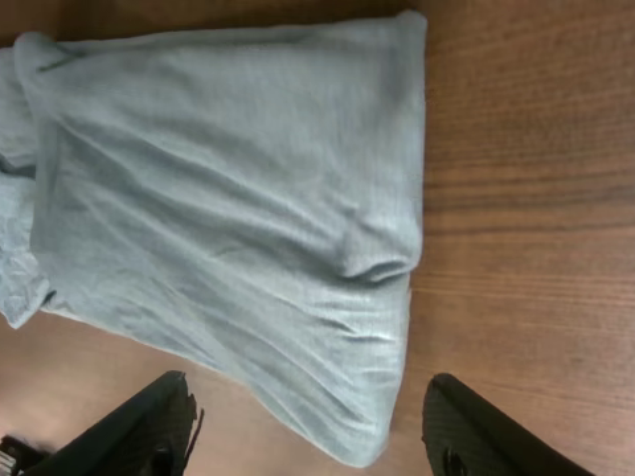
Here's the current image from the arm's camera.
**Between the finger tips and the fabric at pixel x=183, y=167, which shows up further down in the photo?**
the finger tips

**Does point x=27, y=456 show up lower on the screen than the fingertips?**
yes

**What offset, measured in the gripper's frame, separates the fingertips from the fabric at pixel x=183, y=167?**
left by 6.4 cm / up by 1.3 cm / forward by 14.1 cm

